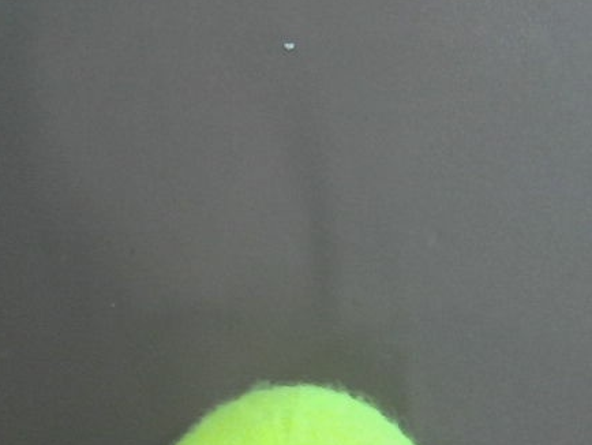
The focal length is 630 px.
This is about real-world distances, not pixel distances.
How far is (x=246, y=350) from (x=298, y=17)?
9.7cm

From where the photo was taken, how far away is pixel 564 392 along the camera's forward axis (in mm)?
181

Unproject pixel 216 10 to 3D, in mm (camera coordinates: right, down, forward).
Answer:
(-23, -62, 183)

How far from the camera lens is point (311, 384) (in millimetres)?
177

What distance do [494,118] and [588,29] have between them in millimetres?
39

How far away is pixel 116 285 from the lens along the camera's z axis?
175 mm

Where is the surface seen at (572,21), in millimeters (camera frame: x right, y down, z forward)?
(80, -59, 190)

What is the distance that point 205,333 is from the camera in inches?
6.91

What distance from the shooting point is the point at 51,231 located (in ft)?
0.574

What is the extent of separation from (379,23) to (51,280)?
0.120m

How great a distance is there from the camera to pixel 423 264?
181 mm

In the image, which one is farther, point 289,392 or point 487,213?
point 487,213

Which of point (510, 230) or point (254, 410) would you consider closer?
point (254, 410)

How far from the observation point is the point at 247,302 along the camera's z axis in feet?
0.581

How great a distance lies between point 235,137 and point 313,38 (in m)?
0.037

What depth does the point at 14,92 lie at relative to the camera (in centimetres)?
17.7

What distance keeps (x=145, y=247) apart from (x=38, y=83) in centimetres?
5.7

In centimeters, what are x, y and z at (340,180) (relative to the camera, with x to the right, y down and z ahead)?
(1.2, -1.2, 18.2)

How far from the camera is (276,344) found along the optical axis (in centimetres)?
17.7

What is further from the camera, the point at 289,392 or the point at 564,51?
the point at 564,51
